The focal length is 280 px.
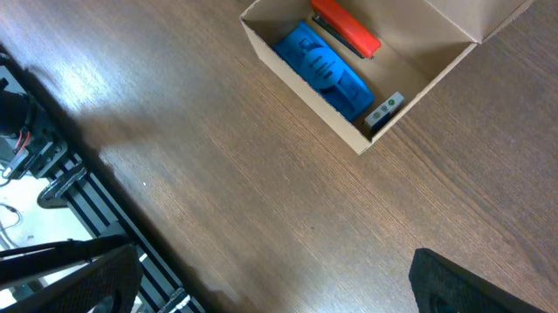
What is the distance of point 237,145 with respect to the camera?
39.0cm

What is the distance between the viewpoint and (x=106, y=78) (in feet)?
1.419

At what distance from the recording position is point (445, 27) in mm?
273

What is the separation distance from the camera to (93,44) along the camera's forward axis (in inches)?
17.45

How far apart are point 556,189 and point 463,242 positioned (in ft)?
0.394

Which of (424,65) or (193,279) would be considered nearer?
(424,65)

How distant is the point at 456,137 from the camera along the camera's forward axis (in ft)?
1.144

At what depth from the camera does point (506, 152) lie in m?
0.338

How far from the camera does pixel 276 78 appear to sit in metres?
0.391

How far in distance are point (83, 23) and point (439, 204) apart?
1.936 feet

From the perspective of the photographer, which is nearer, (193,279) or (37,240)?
(193,279)

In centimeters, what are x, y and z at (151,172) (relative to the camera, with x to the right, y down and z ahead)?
(-18.3, 2.3, 40.5)

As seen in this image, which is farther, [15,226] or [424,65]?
[15,226]

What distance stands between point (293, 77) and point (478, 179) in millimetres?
253

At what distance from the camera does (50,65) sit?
0.451 m

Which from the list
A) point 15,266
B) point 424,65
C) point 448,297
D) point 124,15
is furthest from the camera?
point 124,15

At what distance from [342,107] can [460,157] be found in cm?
15.6

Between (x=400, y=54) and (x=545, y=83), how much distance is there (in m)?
0.171

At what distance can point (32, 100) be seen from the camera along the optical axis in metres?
0.412

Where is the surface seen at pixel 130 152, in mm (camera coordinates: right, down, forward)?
(-218, -6, 413)

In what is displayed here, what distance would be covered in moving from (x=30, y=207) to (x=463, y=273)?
1.828 ft

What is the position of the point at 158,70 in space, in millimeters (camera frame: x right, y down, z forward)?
(-181, -129, 421)

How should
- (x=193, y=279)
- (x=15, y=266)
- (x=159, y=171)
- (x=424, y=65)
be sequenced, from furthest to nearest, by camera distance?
1. (x=159, y=171)
2. (x=193, y=279)
3. (x=424, y=65)
4. (x=15, y=266)
